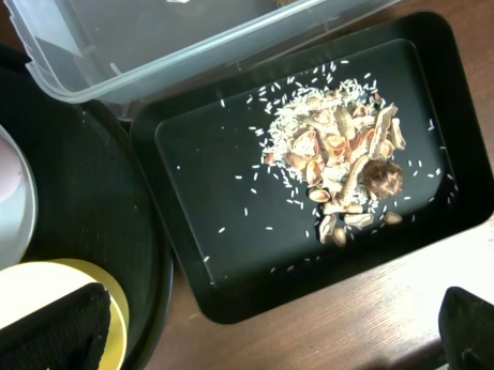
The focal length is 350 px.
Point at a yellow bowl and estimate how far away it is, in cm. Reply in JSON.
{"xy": [26, 286], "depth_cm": 25.6}
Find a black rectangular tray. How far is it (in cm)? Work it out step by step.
Position in the image: (267, 266)
Edges: (164, 223), (475, 113)
Span in pixels = sqrt((475 - 164)**2 + (223 - 113)**2) = 330 px
True span ~ 27.5 cm
Depth = focal length * true span / span in pixels = 350 * 27.5 / 330 = 29.2 cm
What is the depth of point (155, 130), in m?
0.299
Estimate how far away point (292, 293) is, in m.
0.299
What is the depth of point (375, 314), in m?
0.338
